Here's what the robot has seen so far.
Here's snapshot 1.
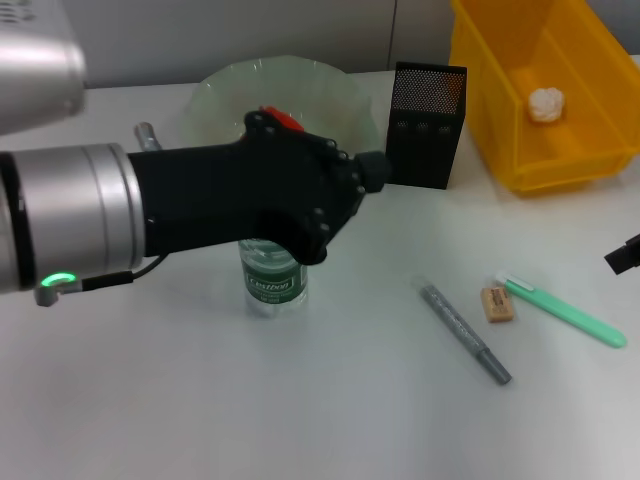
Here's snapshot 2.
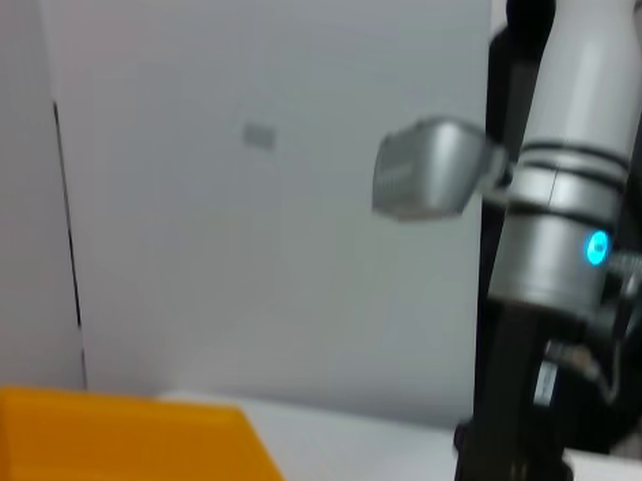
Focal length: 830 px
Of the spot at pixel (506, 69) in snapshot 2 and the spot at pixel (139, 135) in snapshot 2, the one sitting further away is the spot at pixel (506, 69) in snapshot 2.
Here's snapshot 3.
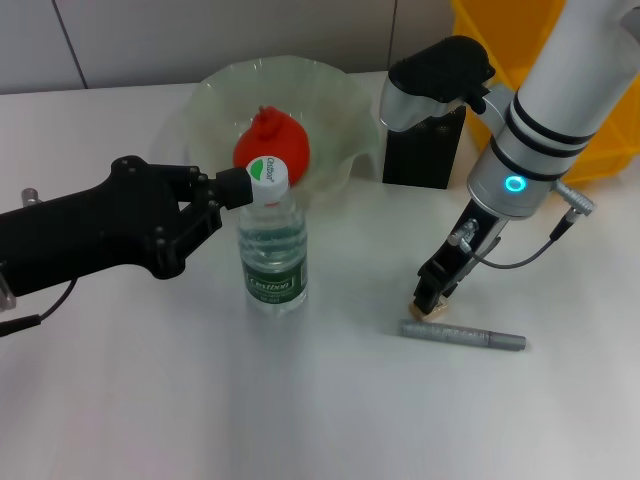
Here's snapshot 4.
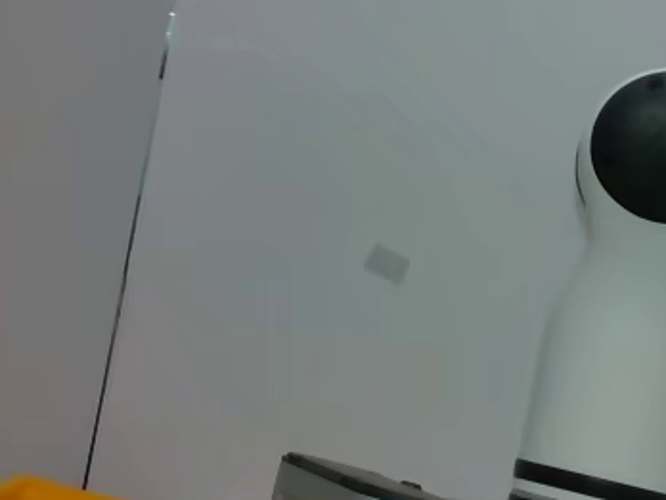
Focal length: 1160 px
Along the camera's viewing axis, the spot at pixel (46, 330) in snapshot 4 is 80 cm out.
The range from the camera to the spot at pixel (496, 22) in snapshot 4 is 83 cm.
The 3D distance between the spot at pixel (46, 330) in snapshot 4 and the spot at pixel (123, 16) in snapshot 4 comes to 22 cm.
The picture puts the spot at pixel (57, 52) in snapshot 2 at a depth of 76 cm.
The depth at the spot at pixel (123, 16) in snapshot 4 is 81 cm.
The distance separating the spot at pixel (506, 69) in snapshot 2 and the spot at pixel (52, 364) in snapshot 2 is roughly 121 cm.
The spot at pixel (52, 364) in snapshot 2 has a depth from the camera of 80 cm.
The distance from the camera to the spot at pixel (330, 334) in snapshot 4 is 86 cm.
